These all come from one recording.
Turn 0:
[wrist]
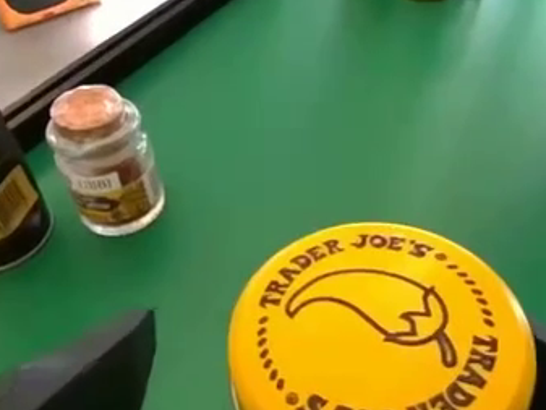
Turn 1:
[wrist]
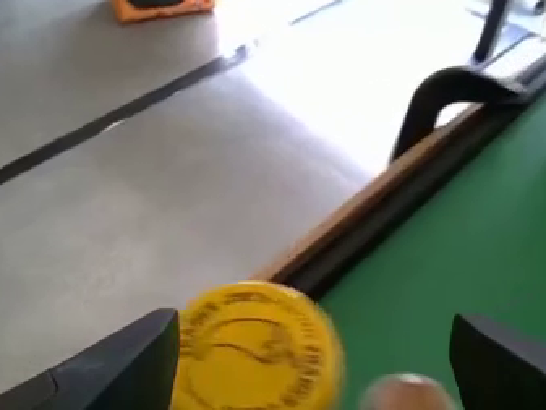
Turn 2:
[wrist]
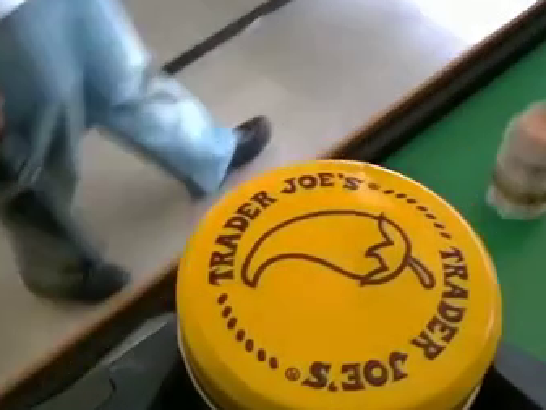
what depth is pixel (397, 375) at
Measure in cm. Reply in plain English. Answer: Approximately 6.7cm.
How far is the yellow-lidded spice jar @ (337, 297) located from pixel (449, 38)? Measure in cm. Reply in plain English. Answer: Around 174.5cm, point to point.
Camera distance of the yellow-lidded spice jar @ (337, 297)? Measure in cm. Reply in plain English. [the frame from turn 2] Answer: Its depth is about 7.4cm.
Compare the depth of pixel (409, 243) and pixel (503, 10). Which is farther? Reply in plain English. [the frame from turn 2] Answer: It would be pixel (503, 10).
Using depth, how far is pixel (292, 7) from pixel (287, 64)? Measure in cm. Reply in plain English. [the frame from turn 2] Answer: They're about 28.4cm apart.
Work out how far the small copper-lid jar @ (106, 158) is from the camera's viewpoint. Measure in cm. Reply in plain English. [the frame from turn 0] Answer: It's roughly 21.7cm from the lens.
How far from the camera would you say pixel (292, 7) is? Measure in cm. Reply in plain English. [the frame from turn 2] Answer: It's roughly 184.1cm from the lens.
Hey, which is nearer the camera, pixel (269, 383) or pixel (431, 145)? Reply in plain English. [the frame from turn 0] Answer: Pixel (269, 383) is closest.
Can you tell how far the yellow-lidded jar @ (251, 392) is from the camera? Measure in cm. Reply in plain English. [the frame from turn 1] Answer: Approximately 12.9cm.
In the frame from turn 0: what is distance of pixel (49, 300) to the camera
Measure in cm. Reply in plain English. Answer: Depth: 22.1cm.
